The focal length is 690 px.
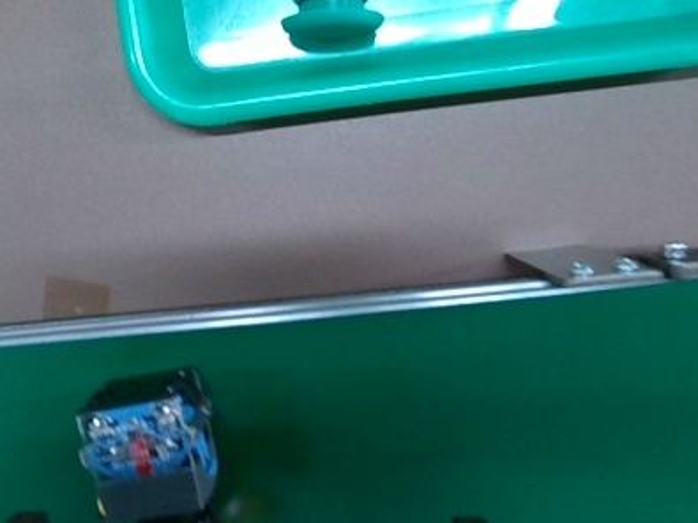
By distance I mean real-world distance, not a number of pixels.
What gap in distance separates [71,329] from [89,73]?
11.4 centimetres

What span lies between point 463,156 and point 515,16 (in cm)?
5.8

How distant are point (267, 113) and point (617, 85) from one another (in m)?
0.142

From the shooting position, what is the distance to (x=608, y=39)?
0.881ft

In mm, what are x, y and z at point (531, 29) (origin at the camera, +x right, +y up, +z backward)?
(72, 92, -281)

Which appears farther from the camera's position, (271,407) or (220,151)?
(220,151)

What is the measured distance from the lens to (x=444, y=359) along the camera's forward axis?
22.8 cm

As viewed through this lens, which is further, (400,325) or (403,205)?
(403,205)

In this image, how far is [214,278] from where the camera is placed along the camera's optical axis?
0.295 m

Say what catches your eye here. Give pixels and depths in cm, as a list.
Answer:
- belt (333, 495): 23.5 cm

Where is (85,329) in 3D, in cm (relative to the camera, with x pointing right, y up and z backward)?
(-9.1, -2.4, -23.0)

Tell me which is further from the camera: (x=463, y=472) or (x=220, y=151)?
(x=220, y=151)

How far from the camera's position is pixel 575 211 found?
11.54 inches

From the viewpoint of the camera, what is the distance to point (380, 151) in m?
0.288

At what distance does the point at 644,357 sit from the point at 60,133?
9.51 inches

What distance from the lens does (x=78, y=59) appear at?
0.917 feet

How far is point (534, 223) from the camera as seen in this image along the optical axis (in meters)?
0.294

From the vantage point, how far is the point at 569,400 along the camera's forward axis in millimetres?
232
